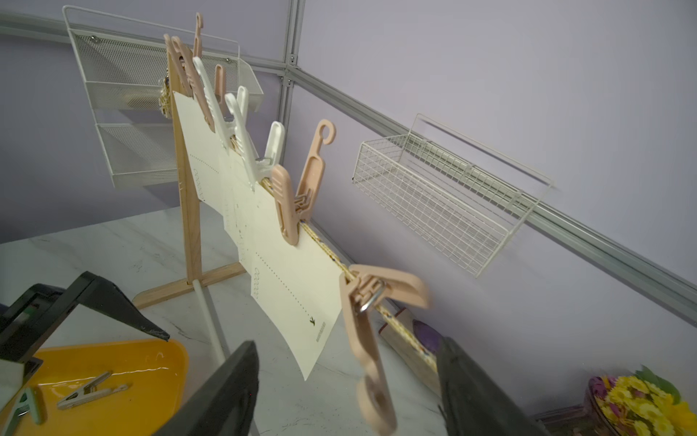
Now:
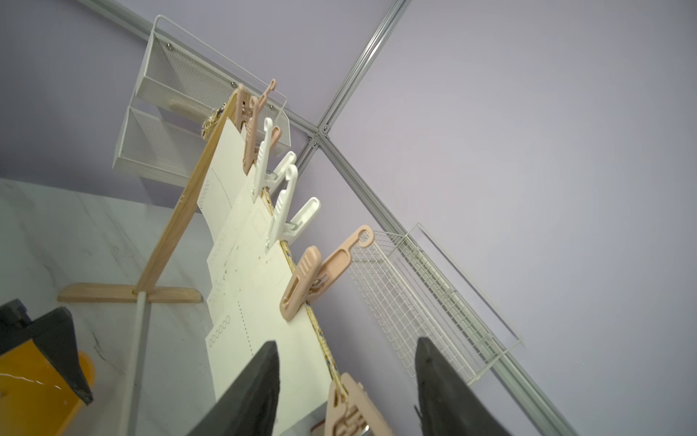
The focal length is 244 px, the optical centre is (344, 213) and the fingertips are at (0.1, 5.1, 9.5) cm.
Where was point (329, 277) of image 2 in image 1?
[312, 190]
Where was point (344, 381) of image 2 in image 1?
[353, 268]
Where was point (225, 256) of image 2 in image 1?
[233, 218]
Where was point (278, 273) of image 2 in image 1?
[271, 210]
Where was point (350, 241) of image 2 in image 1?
[315, 143]
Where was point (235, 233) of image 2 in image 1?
[230, 193]
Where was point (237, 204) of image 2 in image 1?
[220, 165]
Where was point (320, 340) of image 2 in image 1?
[322, 246]
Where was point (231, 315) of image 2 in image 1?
[257, 266]
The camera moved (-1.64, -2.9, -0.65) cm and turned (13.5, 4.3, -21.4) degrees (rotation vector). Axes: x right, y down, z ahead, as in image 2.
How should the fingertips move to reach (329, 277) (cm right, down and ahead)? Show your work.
In image 1: (312, 190)
Lens distortion: small, but non-square pixels can throw off triangulation
Depth ≈ 15.3 cm
Right of the camera ≈ -0.9 cm
Down from the camera ≈ 3.7 cm
From the fingertips = (right, down, depth) − fingertips = (-0.9, 3.7, 15.3) − (0.1, 5.1, 9.5) = (-1.0, -1.4, 5.8) cm
Would the fingertips close on that exact spot? no
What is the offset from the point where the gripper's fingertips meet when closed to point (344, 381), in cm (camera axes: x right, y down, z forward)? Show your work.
In image 1: (353, 268)
Lens distortion: small, but non-square pixels can throw off triangulation
Depth ≈ 12.0 cm
Right of the camera ≈ 0.0 cm
Down from the camera ≈ 7.7 cm
From the fingertips = (right, down, depth) − fingertips = (0.0, 7.7, 12.0) − (0.1, 5.1, 9.5) = (-0.1, 2.6, 2.5) cm
Would the fingertips close on that exact spot? no
